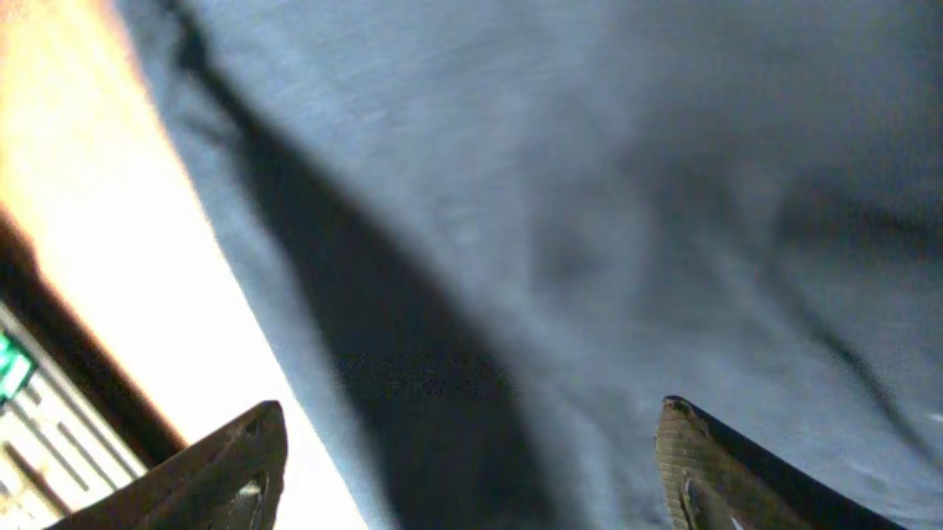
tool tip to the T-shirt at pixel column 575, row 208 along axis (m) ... 0.085
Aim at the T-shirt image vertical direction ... up
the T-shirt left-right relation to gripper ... right
